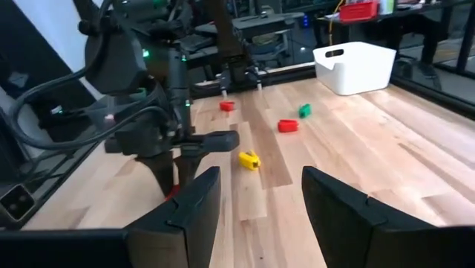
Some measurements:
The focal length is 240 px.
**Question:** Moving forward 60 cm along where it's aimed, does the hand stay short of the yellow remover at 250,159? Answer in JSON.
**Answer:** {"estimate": false}

